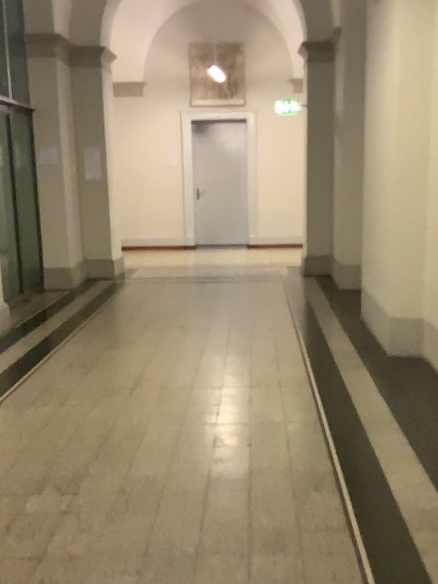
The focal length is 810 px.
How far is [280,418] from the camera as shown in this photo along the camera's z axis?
4.70 meters

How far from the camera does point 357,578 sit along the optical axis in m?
2.83

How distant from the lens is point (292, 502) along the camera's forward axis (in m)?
3.50

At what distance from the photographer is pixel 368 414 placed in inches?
186

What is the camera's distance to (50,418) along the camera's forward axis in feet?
15.7

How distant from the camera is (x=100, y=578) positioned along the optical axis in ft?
9.43

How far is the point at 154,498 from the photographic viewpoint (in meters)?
3.57
